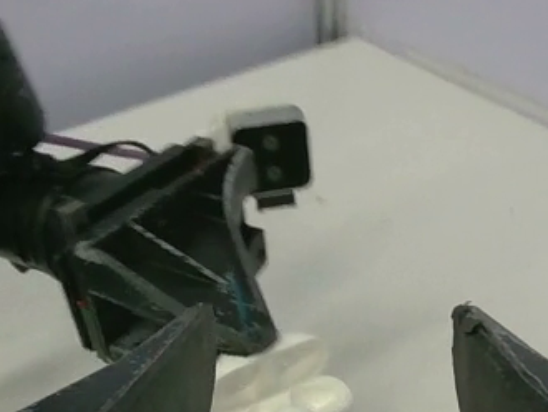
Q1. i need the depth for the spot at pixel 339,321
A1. about 46 centimeters

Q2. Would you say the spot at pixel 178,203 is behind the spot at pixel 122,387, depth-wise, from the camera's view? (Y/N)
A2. Y

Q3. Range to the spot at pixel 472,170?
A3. about 60 centimeters

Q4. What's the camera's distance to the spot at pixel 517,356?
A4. about 10 centimeters

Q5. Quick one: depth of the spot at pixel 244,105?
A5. about 73 centimeters

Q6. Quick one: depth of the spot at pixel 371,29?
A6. about 85 centimeters

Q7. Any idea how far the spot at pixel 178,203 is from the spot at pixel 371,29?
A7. about 64 centimeters

